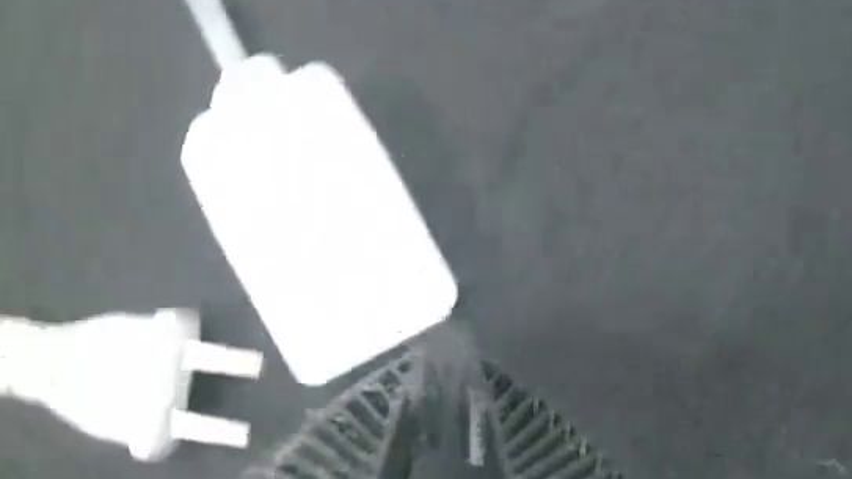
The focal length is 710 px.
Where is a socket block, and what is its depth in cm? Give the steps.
Location: (322, 222)
Edge pixels: (184, 168), (343, 82)
Size in the image = √((343 - 184)² + (168 - 82)²) = 181 px
True size ≈ 3.4 cm
Distance = focal length × true size / size in the image = 710 × 3.4 / 181 = 13.3 cm
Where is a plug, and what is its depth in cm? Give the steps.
Location: (120, 376)
Edge pixels: (131, 314), (131, 456)
Size in the image = 456 - 314 = 142 px
True size ≈ 2.7 cm
Distance = focal length × true size / size in the image = 710 × 2.7 / 142 = 13.5 cm
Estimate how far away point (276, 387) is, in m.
0.14
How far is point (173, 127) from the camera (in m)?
0.14
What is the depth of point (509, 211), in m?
0.14
